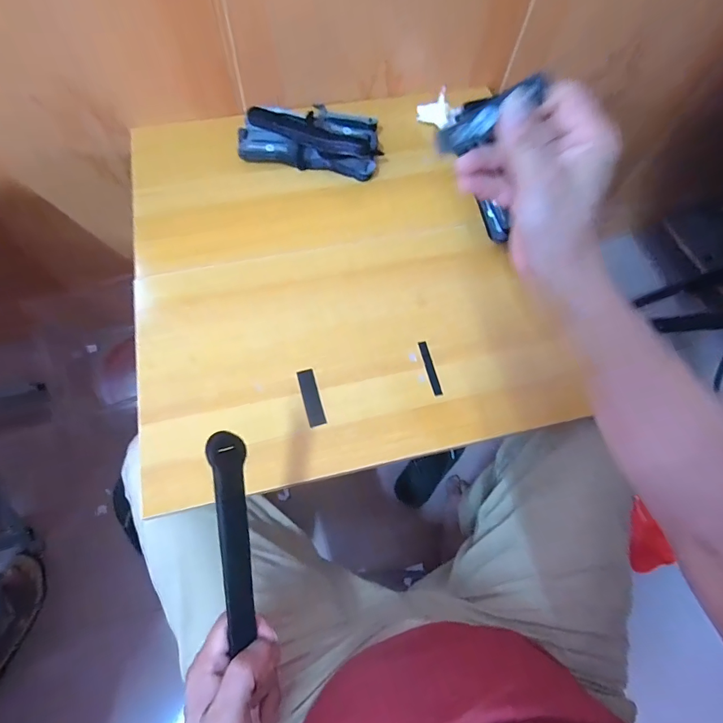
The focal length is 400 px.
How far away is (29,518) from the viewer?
0.776 m

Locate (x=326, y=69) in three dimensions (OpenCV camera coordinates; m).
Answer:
(-0.057, -0.457, 0.652)

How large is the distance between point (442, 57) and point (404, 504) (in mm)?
846

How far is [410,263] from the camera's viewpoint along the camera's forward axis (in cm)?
52.5

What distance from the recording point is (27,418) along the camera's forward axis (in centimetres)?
81.7

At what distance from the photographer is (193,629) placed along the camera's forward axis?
37.6 cm

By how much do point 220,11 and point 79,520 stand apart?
989 mm

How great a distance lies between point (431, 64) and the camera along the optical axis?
67.6 centimetres

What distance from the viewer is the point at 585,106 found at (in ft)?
0.869

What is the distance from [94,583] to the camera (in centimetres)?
84.8

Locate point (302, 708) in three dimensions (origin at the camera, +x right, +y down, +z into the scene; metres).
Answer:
(-0.055, 0.320, 0.353)

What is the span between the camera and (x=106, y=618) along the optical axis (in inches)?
33.10

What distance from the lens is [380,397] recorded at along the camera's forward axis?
1.529 feet

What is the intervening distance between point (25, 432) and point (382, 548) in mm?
799

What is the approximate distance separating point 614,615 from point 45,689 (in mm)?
968

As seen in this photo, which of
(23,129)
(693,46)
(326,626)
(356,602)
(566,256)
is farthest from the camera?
(693,46)

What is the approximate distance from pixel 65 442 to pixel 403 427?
0.843 meters

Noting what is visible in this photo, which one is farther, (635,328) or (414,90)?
(414,90)

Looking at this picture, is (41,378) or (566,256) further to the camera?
(41,378)

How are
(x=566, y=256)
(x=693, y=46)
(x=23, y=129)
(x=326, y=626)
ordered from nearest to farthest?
(x=566, y=256), (x=326, y=626), (x=23, y=129), (x=693, y=46)

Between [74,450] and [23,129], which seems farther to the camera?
[74,450]

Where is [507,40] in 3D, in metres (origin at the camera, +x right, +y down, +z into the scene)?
(0.223, -0.493, 0.655)

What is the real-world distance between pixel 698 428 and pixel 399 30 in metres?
0.677
